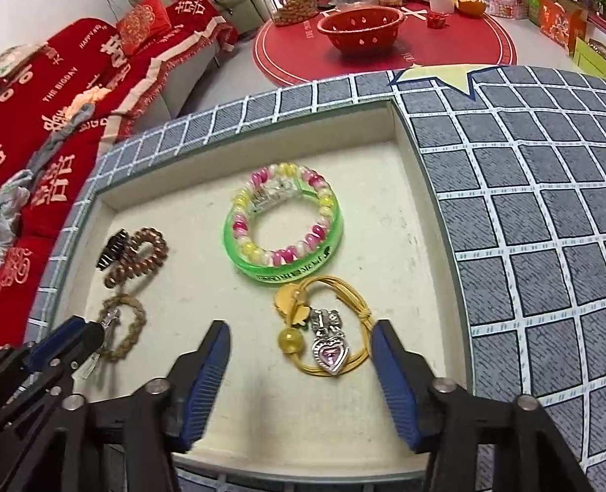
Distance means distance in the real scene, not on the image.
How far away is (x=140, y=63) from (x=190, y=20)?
565mm

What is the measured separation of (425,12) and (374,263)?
0.84 meters

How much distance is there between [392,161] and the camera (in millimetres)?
197

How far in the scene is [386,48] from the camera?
19.37 inches

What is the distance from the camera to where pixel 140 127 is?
38.77 inches

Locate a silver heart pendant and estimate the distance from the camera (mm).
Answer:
(330, 347), 142 mm

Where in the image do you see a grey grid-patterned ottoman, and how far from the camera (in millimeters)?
(554, 235), 136 millimeters

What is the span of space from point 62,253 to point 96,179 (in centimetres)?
11.9

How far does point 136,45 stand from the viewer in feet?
4.57

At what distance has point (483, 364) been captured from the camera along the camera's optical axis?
0.12 meters

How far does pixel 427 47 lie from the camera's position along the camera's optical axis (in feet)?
1.59

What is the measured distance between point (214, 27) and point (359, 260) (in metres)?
2.03

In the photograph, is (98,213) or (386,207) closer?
(386,207)

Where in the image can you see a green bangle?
(282, 230)

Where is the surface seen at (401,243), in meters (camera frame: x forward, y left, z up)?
(0.165, -0.055, 0.001)

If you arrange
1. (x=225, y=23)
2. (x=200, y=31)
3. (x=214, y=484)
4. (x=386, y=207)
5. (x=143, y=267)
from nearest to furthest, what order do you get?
(x=214, y=484) < (x=386, y=207) < (x=143, y=267) < (x=200, y=31) < (x=225, y=23)

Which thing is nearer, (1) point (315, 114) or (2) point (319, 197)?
(2) point (319, 197)

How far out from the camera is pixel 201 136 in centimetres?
29.9

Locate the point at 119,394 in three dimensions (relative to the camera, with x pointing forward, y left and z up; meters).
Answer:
(0.166, 0.129, -0.105)

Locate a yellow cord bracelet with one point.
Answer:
[347,303]

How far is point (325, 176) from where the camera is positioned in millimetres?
207
